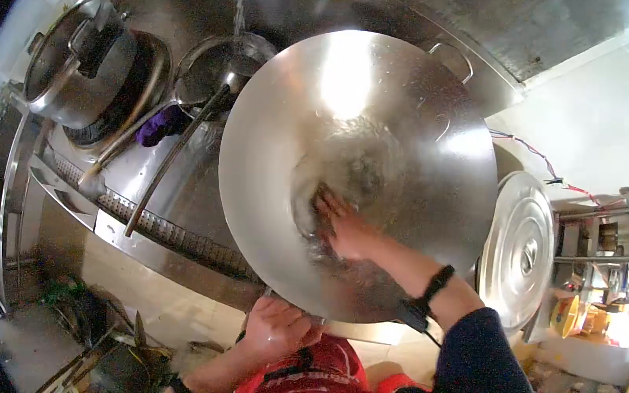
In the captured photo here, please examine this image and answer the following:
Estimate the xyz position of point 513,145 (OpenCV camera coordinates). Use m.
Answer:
(0.731, -0.190, 0.652)

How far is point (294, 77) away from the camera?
452mm

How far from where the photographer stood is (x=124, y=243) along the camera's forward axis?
1.598 feet

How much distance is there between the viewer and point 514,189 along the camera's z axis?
1.966 ft

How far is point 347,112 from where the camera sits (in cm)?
57.0

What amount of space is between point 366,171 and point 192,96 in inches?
19.57

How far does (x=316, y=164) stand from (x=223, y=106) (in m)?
0.282

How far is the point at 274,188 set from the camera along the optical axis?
470 millimetres

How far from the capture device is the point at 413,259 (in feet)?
1.463

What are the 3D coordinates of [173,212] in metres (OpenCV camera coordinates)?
(-0.372, 0.043, 0.557)

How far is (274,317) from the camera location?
316 millimetres

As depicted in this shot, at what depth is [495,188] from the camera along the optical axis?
1.489 ft

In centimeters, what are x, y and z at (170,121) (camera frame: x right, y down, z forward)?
(-38.6, -19.8, 53.8)

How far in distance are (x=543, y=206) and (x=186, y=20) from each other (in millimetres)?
1536

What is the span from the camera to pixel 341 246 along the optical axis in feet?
1.522
